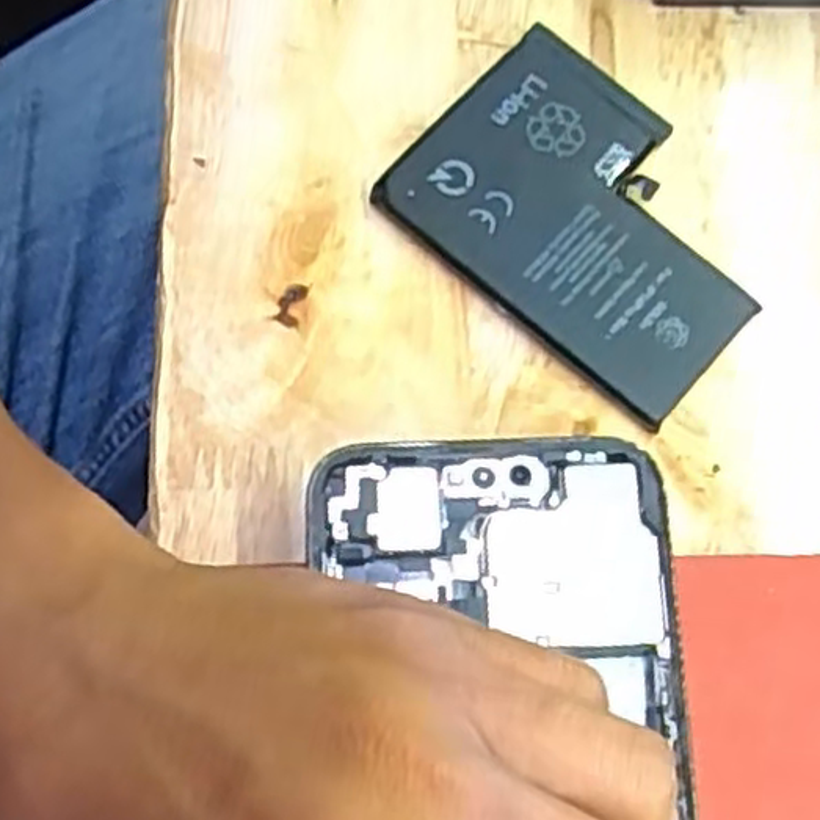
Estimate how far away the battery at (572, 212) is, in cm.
25.7
